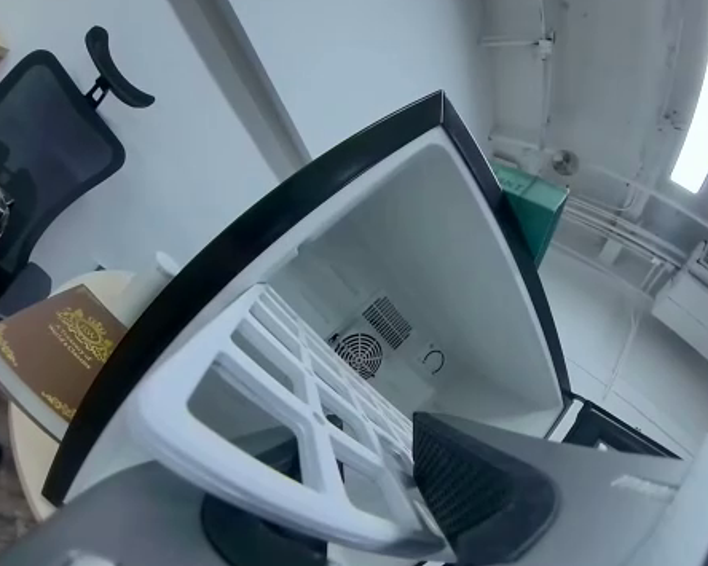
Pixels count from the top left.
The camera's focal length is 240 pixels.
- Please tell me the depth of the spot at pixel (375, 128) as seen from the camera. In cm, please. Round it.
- Roughly 13cm.
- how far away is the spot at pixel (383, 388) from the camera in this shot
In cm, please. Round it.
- Roughly 37cm.
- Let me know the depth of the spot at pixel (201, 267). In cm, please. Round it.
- Roughly 11cm.
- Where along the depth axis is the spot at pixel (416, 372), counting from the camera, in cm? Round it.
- Roughly 39cm.
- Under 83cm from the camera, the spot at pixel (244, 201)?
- No.
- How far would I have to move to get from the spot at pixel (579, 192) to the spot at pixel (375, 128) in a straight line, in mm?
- Roughly 2267mm.
